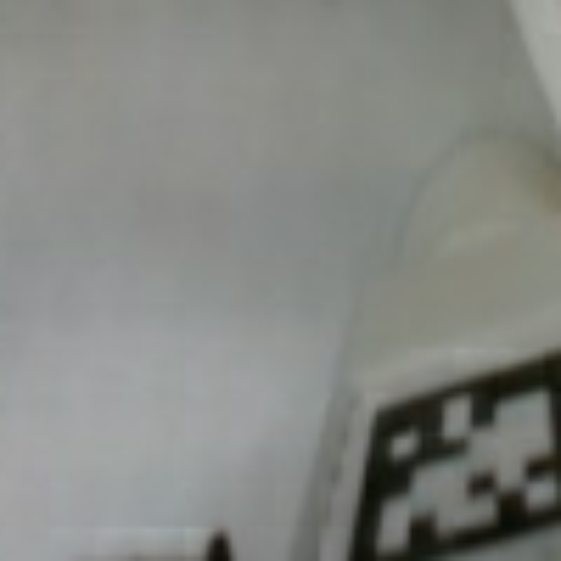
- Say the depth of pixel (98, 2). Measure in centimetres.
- 13.8 centimetres from the camera.
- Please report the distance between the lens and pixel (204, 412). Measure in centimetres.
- Roughly 14.6 centimetres.
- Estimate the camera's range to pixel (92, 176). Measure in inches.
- Roughly 5.6 inches from the viewpoint.
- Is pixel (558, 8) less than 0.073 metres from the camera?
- No
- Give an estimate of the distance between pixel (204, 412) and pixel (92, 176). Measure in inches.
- I'd say 1.1 inches.
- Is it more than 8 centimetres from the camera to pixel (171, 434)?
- Yes
